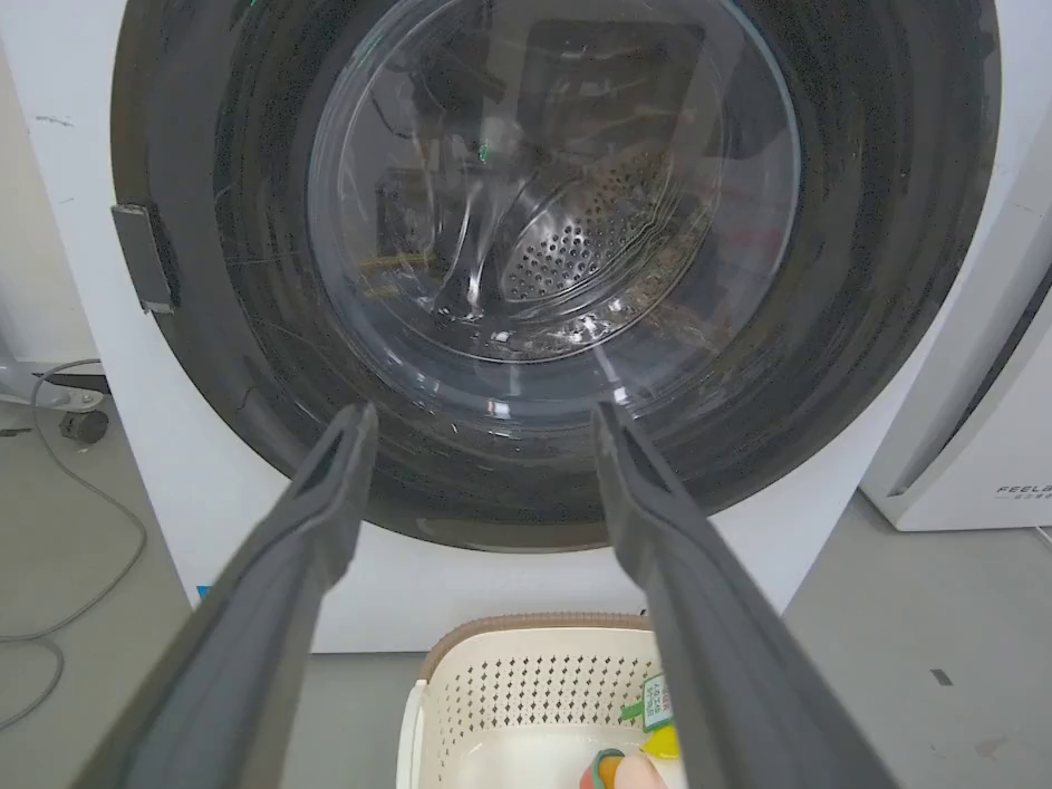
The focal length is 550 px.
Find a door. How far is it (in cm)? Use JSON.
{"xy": [233, 334], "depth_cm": 34.5}
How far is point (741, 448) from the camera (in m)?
0.40
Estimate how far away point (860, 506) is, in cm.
84.5
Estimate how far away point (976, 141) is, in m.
0.27
